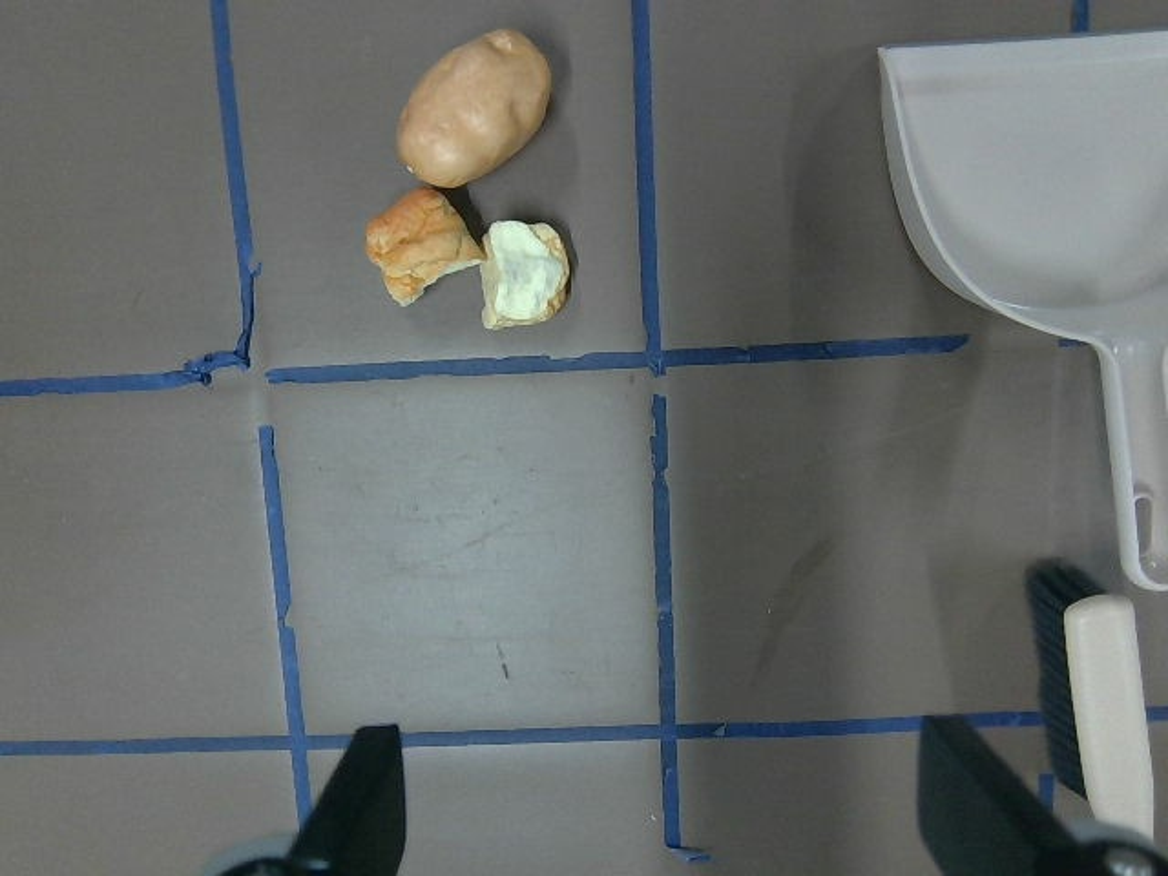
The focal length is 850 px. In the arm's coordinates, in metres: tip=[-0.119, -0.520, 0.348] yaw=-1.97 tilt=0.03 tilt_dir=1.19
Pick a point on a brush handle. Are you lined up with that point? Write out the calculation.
Brush handle: pixel (1101, 621)
Spot straight below the gripper: (629, 469)
Gap right in the image ≈ 0.257 m
Gap up in the image ≈ -0.081 m
Image right, in the arm's axes = (cos(yaw), sin(yaw)) = (cos(-1.97), sin(-1.97)) = (-0.389, -0.921)
Image up, in the arm's axes = (-sin(yaw), cos(yaw)) = (0.921, -0.389)
Move = gap right × image right + gap up × image up = 0.257 × (-0.389, -0.921) + (-0.081) × (0.921, -0.389) = (-0.175, -0.205) m
New position = tip + move = (-0.119, -0.520) + (-0.175, -0.205) = (-0.294, -0.725) m
Distance to move = √((-0.175)² + (-0.205)²) = 0.270 m
Lined up (within 0.02 m)? 0.270 ≥ 0.02, so no
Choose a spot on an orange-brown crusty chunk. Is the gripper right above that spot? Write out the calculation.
Orange-brown crusty chunk: pixel (420, 241)
Spot straight below the gripper: (629, 469)
Gap right in the image ≈ -0.111 m
Gap up in the image ≈ 0.132 m
Image right, in the arm's axes = (cos(yaw), sin(yaw)) = (cos(-1.97), sin(-1.97)) = (-0.389, -0.921)
Image up, in the arm's axes = (-sin(yaw), cos(yaw)) = (0.921, -0.389)
Move = gap right × image right + gap up × image up = -0.111 × (-0.389, -0.921) + 0.132 × (0.921, -0.389) = (0.165, 0.051) m
New position = tip + move = (-0.119, -0.520) + (0.165, 0.051) = (0.046, -0.469) m
Distance to move = √(0.165² + 0.051²) = 0.173 m
Lined up (within 0.02 m)? 0.173 ≥ 0.02, so no
